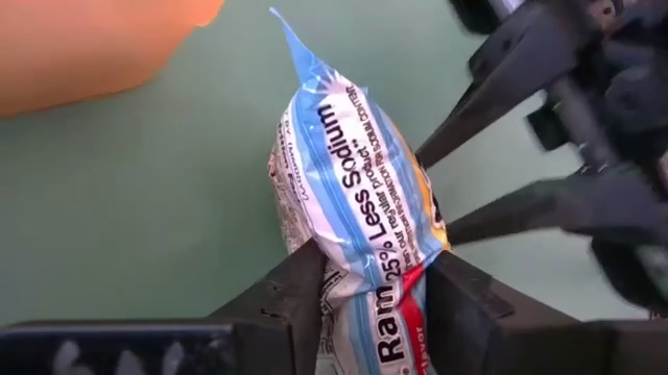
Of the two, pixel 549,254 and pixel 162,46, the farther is pixel 549,254.
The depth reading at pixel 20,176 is 0.091 metres.
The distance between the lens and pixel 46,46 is 0.073 metres.
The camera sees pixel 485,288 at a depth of 0.070 metres.
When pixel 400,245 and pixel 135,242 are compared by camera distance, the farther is pixel 135,242.
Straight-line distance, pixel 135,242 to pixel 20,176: 0.034 metres.
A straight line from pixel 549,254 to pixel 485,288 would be 0.230 metres long.
